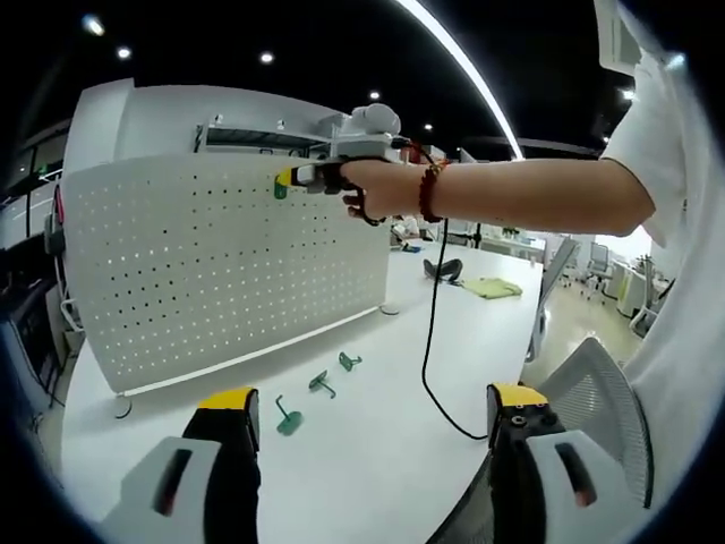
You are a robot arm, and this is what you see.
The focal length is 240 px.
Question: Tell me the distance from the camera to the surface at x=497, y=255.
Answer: 167 cm

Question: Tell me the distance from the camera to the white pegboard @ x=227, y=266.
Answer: 34 cm

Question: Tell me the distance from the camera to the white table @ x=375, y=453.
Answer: 24 cm

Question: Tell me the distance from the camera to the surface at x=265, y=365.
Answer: 40 cm

